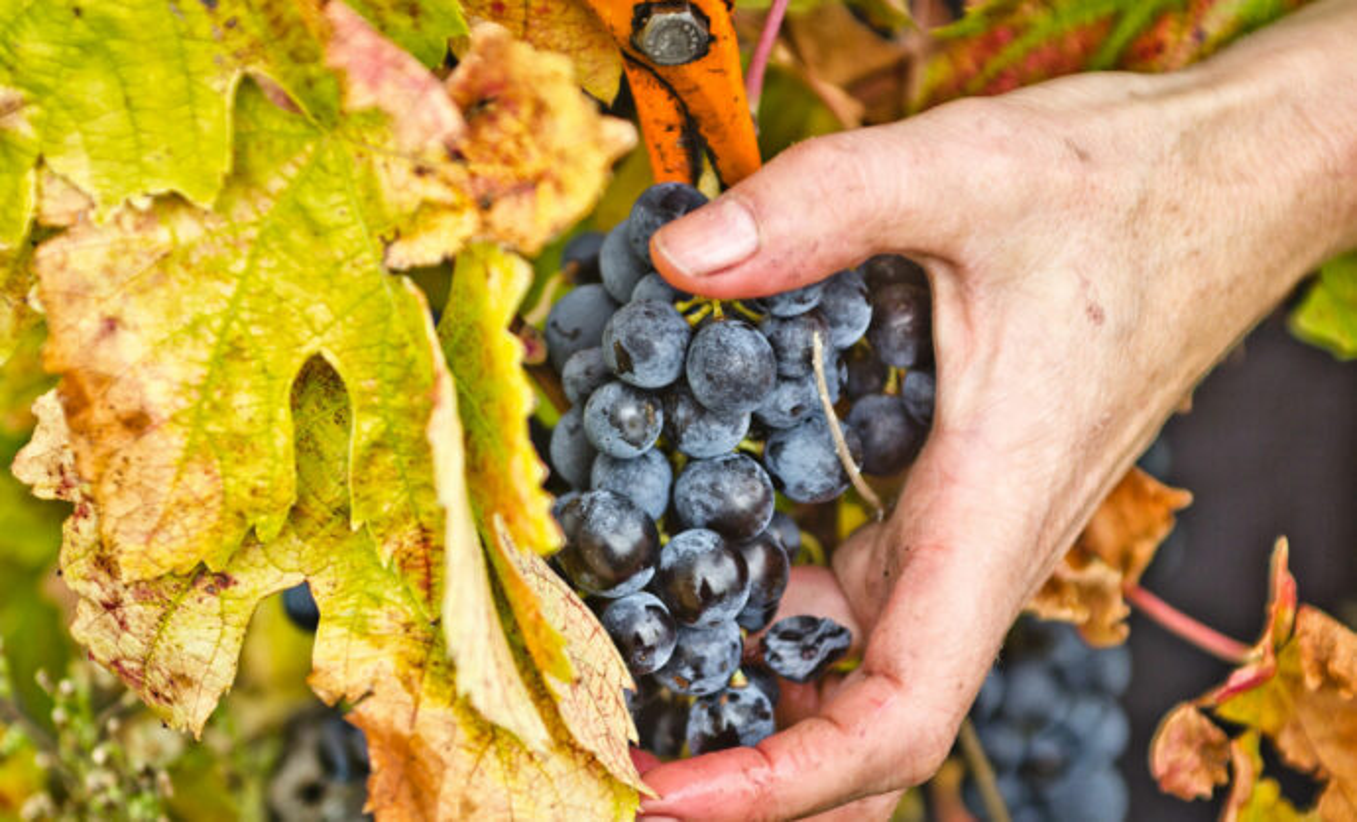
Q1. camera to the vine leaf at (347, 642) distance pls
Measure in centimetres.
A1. 27.4

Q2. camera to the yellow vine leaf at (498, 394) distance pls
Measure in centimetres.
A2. 24.0

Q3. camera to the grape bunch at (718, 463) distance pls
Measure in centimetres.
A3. 30.5

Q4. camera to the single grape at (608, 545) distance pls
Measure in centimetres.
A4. 28.6

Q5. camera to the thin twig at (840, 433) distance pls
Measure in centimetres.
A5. 31.0

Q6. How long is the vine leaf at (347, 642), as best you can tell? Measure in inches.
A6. 5.8

